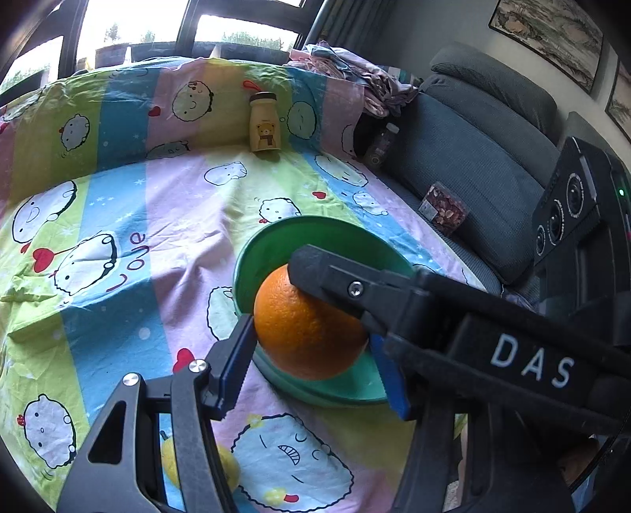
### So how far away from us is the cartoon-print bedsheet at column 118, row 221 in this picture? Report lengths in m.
0.24 m

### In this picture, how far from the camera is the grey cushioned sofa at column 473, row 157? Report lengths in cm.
57 cm

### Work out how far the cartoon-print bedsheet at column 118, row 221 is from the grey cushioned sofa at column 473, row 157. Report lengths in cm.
85 cm

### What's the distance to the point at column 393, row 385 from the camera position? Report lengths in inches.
3 in

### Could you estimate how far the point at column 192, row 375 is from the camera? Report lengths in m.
0.07 m

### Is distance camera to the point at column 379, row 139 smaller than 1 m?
yes

